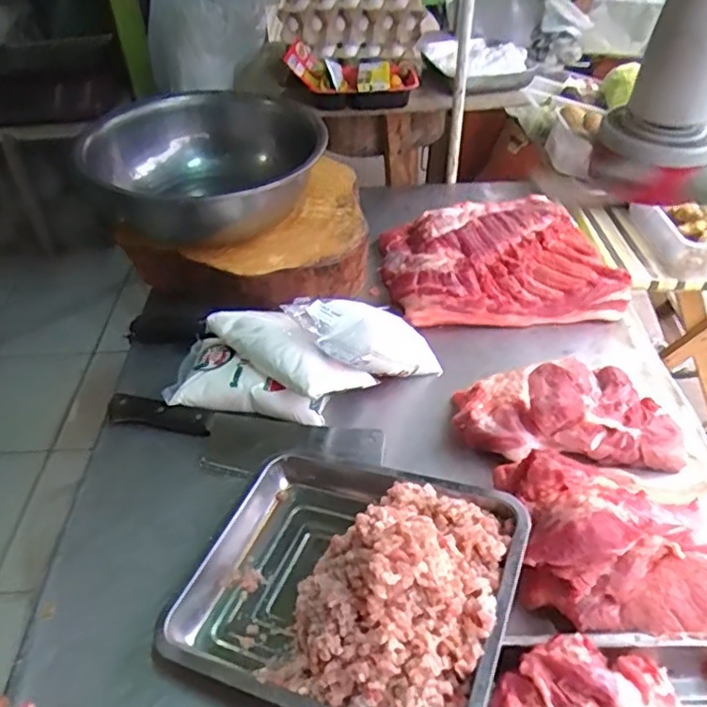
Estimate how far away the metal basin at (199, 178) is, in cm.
97.6
